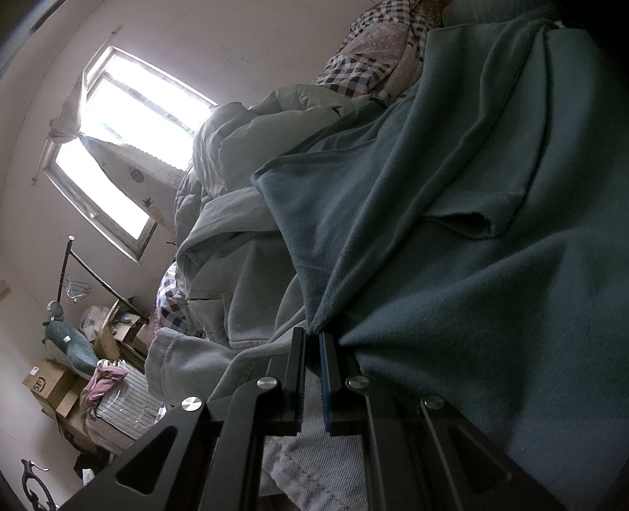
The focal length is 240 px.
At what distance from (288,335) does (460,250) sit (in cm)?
10.2

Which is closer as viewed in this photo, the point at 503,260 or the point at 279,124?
the point at 503,260

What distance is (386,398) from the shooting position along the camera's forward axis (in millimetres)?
64

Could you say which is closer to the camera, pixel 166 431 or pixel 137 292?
pixel 166 431

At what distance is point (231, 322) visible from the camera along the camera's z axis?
20.3 cm

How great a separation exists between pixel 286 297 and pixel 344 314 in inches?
3.16

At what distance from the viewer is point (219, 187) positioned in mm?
418

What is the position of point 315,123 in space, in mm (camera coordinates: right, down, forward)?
(2, -191, 316)

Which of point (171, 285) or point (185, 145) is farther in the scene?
point (185, 145)

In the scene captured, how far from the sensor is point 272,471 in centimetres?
8.3

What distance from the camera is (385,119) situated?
0.243m

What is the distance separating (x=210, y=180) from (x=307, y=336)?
44.5cm

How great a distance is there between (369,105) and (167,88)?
135.7 cm

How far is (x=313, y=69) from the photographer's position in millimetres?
961

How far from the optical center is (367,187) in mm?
159

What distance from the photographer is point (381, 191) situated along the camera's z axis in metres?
0.125

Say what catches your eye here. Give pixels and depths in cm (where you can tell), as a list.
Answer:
- dark teal shirt (453, 255): 8.9 cm
- window (128, 117)
- pale grey-green garment (243, 283): 22.1 cm

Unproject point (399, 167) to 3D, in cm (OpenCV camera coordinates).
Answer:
(4.6, -4.9, 12.2)
